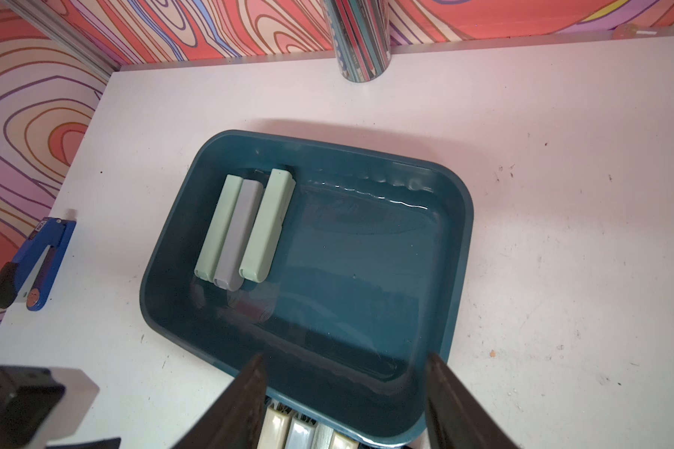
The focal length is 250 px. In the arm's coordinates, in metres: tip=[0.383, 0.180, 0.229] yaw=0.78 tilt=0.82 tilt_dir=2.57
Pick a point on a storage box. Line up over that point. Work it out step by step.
Storage box: pixel (459, 202)
Spot straight below the gripper: (390, 333)
Offset right in the picture ≈ 0.079 m
Offset up in the picture ≈ 0.119 m
Picture right, in the arm's axes = (cos(yaw), sin(yaw)) = (cos(0.78), sin(0.78)) = (0.711, 0.703)
Picture up, in the arm's axes = (-sin(yaw), cos(yaw)) = (-0.703, 0.711)
Move = offset right · picture right + offset up · picture up = 0.079 · (0.711, 0.703) + 0.119 · (-0.703, 0.711) = (-0.027, 0.140) m
Target = tip + move = (0.383, 0.180) + (-0.027, 0.140) = (0.356, 0.320) m
Distance to move = √((-0.027)² + 0.140²) = 0.143 m
Lined up before the move (within 0.02 m)? 0.143 ≥ 0.02, so no
